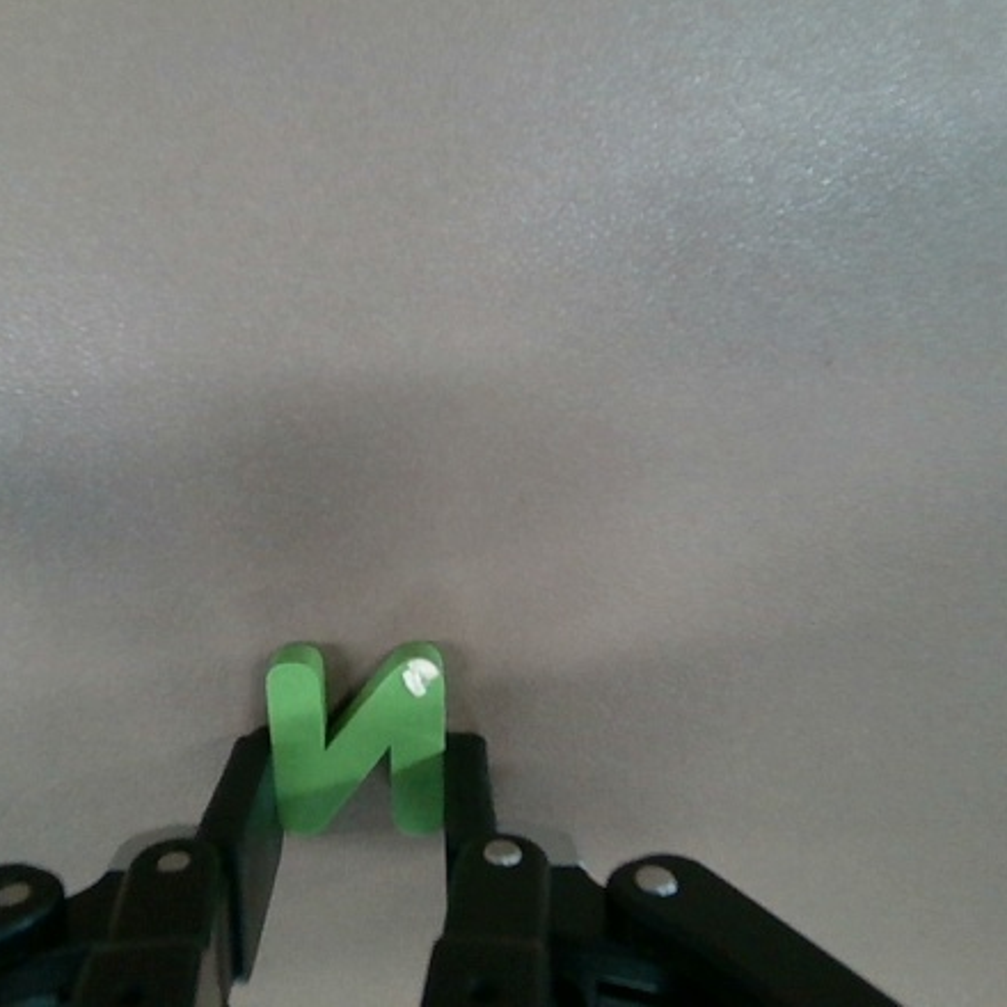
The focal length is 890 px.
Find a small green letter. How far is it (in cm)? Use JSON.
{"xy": [399, 715], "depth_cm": 14.8}
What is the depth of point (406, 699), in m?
0.147
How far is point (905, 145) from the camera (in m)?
0.138
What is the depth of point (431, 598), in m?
0.152
